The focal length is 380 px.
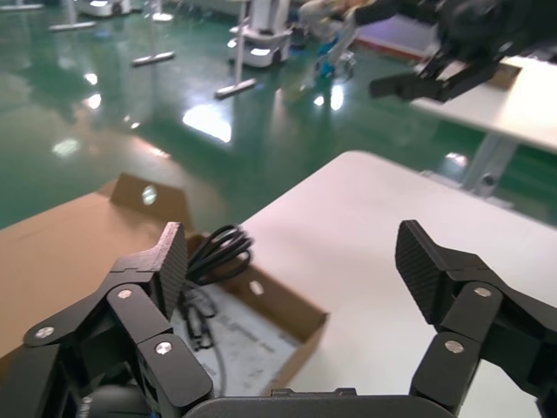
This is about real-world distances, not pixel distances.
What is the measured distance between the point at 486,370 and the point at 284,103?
116.84 inches

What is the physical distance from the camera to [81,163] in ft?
6.914

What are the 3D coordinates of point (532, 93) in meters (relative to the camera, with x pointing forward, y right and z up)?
(1.398, 0.917, 0.418)

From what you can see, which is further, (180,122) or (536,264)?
(180,122)

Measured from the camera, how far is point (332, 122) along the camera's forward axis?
295.0 centimetres

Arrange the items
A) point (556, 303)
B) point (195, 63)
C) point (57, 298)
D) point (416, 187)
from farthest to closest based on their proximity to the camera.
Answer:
point (195, 63), point (416, 187), point (556, 303), point (57, 298)

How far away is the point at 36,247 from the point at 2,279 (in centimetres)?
5.9

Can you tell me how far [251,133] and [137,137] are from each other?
75.8 cm

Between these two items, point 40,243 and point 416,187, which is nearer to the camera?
point 40,243

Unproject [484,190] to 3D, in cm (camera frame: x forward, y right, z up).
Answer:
(121.4, 64.8, 5.9)

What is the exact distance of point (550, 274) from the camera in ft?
1.815

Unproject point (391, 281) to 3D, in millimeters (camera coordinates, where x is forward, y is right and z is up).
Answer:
(504, 148, -96)

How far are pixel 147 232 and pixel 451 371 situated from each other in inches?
16.52

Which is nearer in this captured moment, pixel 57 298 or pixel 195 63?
pixel 57 298

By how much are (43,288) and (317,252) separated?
1.099ft

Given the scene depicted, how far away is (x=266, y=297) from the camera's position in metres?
0.423

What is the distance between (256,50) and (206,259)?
11.939ft

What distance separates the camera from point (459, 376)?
81 millimetres

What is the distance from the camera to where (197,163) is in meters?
2.232

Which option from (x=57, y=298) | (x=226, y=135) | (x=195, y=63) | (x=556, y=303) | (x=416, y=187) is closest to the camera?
(x=57, y=298)

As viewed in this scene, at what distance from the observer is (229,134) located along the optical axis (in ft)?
8.487

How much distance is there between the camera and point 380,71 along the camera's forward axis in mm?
4302

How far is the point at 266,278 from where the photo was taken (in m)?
0.414
